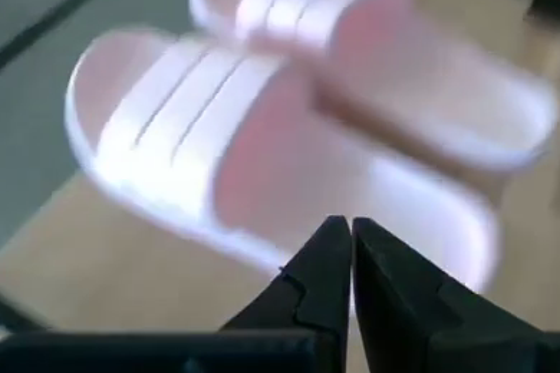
The side offset from the fingertips to the pink slide at (204,144) works out to 0.058 m left.
The range from the camera to the pink slide at (204,144) is 0.212 m.
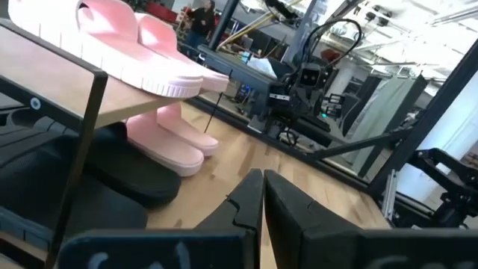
The side offset from the fingertips to the pink slide at (157,32) works out to 0.149 m left.
The range from the camera to the pink slide at (157,32) is 0.394 m.
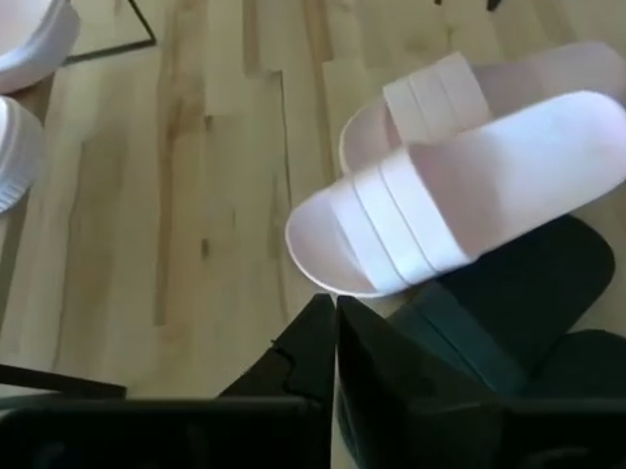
The side offset from the fingertips to the pink slide at (394,207) works out to 0.058 m right.
The range from the camera to the pink slide at (394,207) is 0.296 m.
